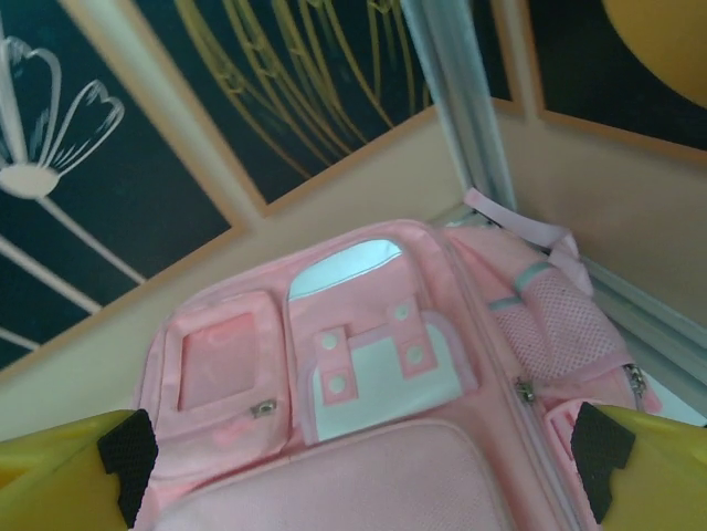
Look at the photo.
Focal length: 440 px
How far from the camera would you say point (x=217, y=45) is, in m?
approx. 0.373 m

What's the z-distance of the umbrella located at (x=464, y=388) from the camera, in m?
no umbrella visible

